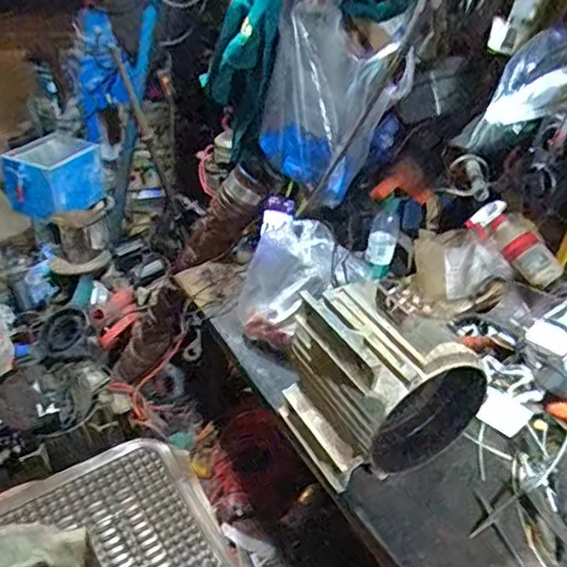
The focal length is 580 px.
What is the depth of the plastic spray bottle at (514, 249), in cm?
124.5
